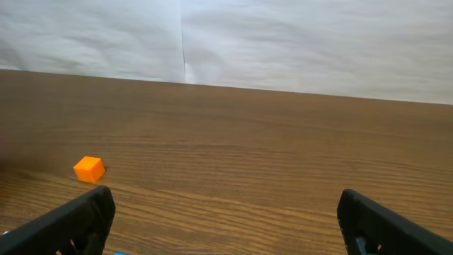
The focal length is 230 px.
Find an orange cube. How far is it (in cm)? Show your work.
Location: (89, 168)
Endpoints: (79, 180), (101, 158)
Span in the image = √((101 − 79)² + (180 − 158)²) = 31 px
Real span ≈ 4.5 cm
Depth = focal length × real span / span in the image = 230 × 4.5 / 31 = 33.4 cm
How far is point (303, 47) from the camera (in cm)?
56.1
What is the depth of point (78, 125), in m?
0.471
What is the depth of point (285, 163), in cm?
38.4
